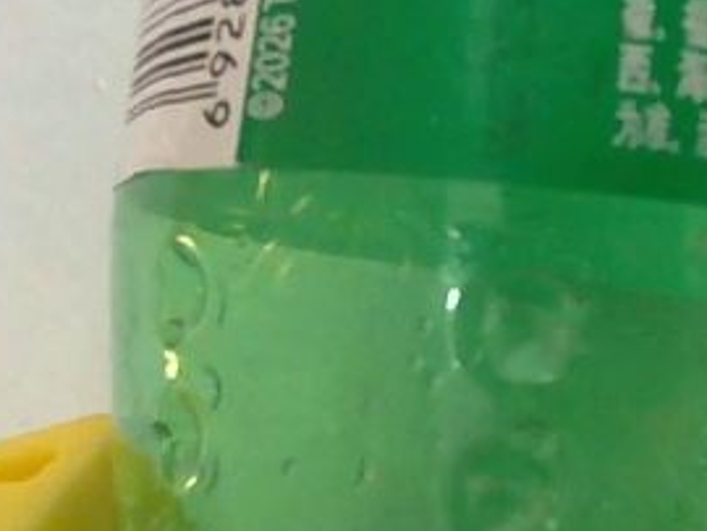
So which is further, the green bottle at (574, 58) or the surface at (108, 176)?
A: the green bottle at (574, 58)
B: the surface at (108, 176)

B

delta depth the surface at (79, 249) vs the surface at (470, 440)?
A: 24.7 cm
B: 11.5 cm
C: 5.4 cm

C

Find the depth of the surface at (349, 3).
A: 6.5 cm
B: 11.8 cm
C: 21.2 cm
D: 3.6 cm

A

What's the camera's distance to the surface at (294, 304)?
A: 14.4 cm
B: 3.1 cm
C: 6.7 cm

C

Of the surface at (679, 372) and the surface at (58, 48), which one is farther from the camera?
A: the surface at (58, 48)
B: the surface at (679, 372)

A

